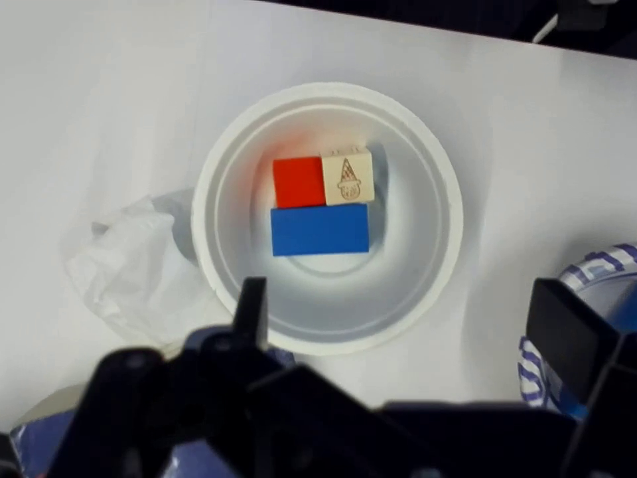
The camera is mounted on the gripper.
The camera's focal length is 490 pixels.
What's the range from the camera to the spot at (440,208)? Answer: Approximately 29.0 cm.
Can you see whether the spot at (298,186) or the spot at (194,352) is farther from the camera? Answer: The farther one is the spot at (298,186).
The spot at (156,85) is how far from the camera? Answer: The camera is 34.2 cm from the spot at (156,85).
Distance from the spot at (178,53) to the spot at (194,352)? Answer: roughly 28.5 cm
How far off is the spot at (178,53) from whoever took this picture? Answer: Roughly 34.0 cm from the viewpoint.
